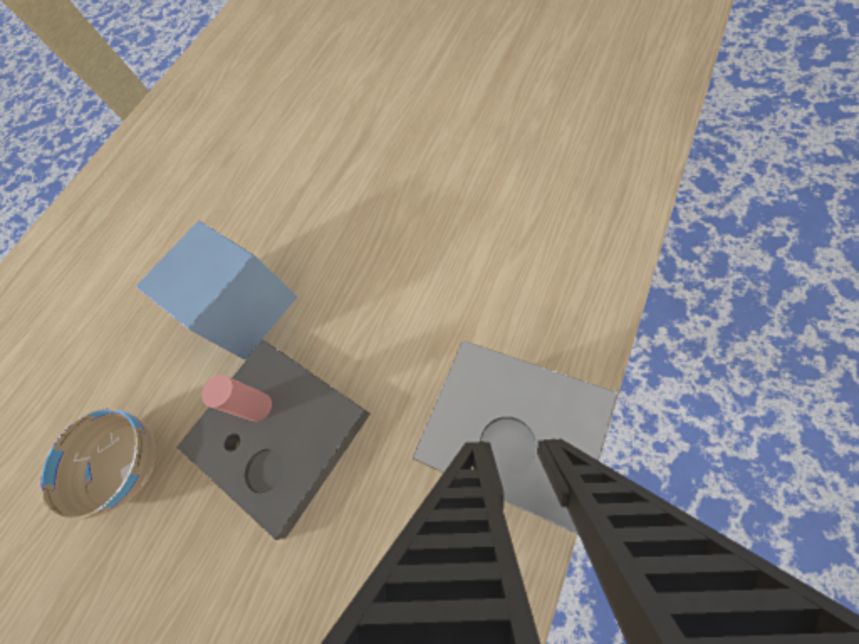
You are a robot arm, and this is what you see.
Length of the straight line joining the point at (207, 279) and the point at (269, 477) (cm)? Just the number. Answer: 13
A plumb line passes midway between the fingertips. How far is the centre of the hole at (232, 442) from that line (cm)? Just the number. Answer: 18
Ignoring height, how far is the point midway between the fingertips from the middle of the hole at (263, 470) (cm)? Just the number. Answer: 15
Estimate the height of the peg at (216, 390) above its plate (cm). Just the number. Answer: 4
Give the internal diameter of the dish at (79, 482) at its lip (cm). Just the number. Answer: 6
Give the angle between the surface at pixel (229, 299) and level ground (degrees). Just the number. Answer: 89
